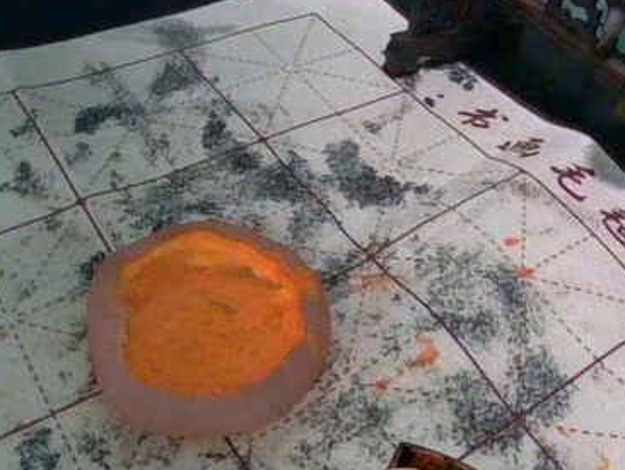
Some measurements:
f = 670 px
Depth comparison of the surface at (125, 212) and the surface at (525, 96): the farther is the surface at (525, 96).
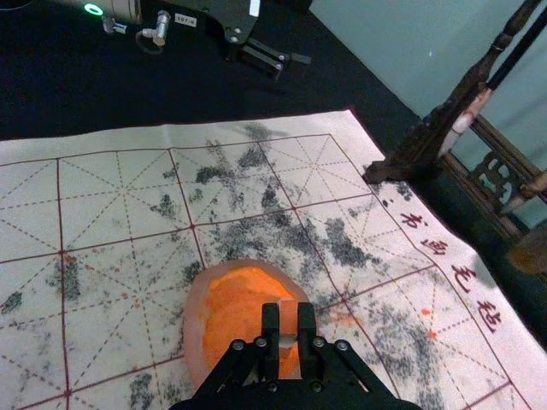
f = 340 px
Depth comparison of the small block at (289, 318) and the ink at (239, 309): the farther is the ink.
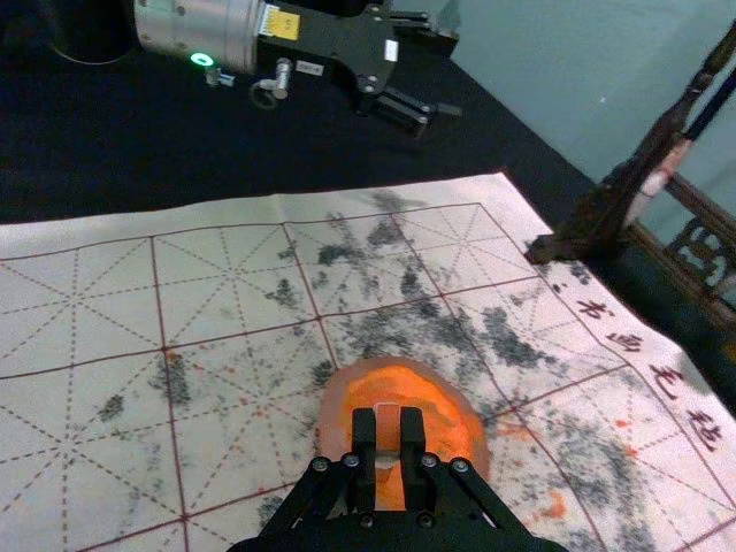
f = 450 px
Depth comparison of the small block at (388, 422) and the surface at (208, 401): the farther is the surface at (208, 401).
